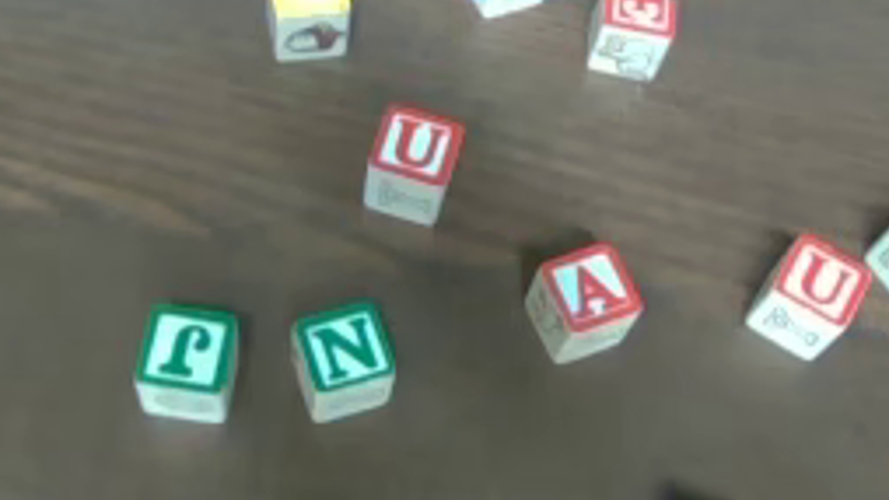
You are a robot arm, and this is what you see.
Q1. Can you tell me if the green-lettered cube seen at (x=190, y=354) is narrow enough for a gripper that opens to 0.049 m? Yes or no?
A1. yes

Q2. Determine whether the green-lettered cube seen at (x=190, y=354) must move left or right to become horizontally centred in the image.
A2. right

